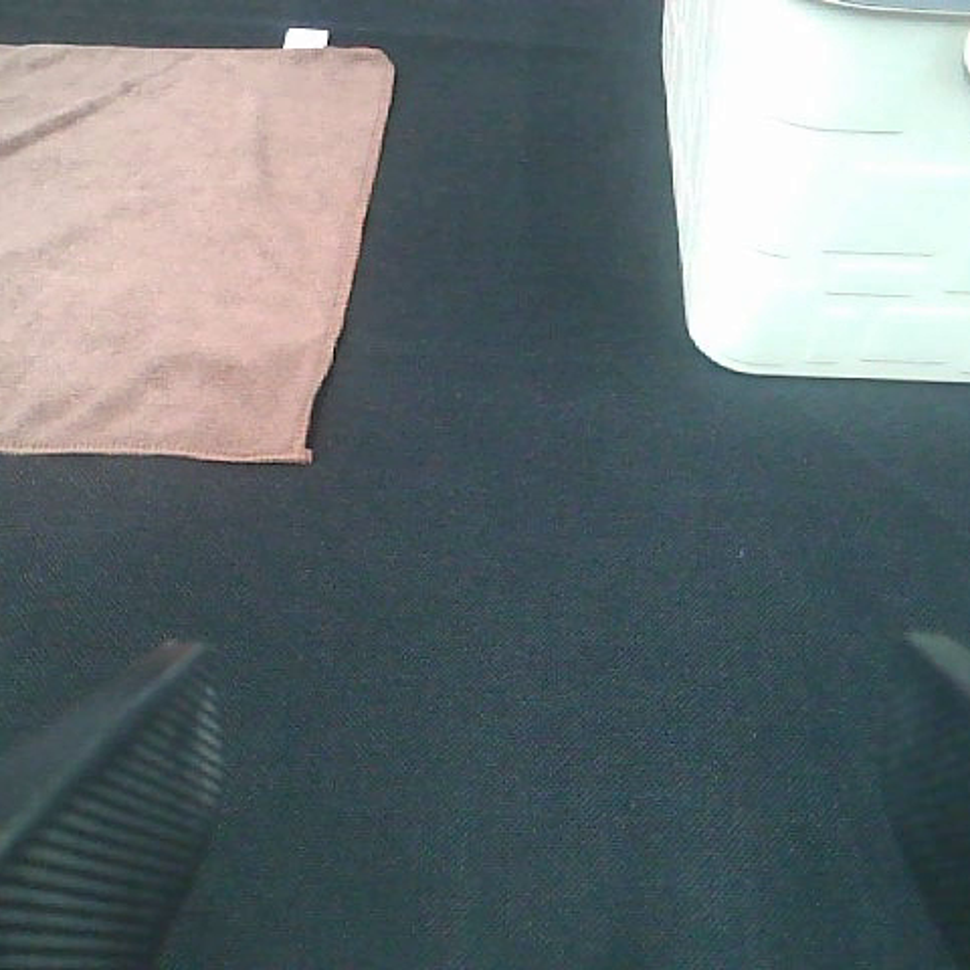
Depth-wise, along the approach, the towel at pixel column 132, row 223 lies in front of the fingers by 0.401m.
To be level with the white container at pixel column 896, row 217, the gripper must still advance 0.258m.
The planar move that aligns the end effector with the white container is 0.127m right and 0.021m up.
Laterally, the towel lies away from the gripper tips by 0.192m left.
